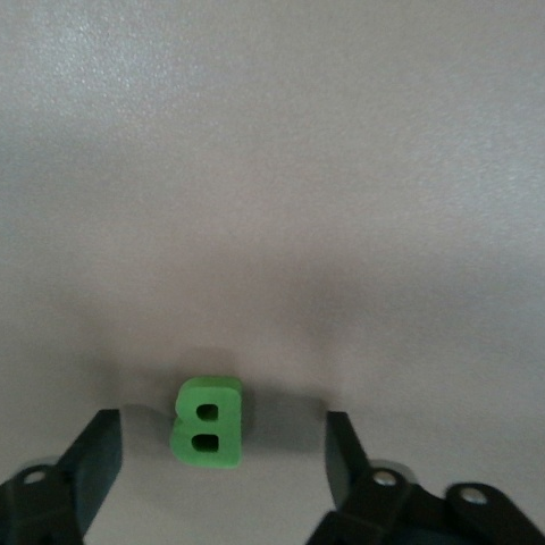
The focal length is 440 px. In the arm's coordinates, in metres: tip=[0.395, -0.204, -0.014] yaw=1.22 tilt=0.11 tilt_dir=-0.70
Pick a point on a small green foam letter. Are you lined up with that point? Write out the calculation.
Small green foam letter: pixel (207, 428)
Going straight down, the gripper lands at: (222, 443)
Offset right in the picture ≈ -0.003 m
Offset up in the picture ≈ 0.014 m
Picture right, in the arm's axes = (cos(yaw), sin(yaw)) = (cos(1.22), sin(1.22)) = (0.344, 0.939)
Picture up, in the arm's axes = (-sin(yaw), cos(yaw)) = (-0.939, 0.344)
Move = offset right · picture right + offset up · picture up = -0.003 · (0.344, 0.939) + 0.014 · (-0.939, 0.344) = (-0.014, 0.002) m
New position = tip + move = (0.395, -0.204) + (-0.014, 0.002) = (0.381, -0.202) m
Distance to move = √((-0.014)² + 0.002²) = 0.014 m
Lined up (within 0.02 m)? 0.014 < 0.02, so yes
